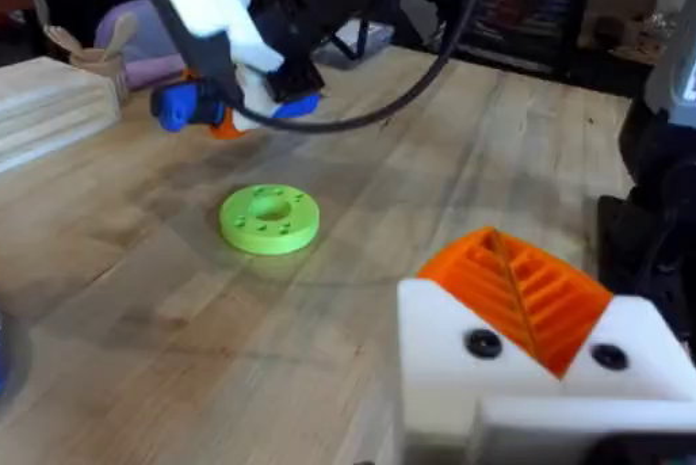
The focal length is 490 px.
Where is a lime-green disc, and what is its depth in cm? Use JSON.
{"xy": [271, 214], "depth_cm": 46.4}
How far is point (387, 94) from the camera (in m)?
0.755
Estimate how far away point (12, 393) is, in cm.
30.0
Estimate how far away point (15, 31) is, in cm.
281.5
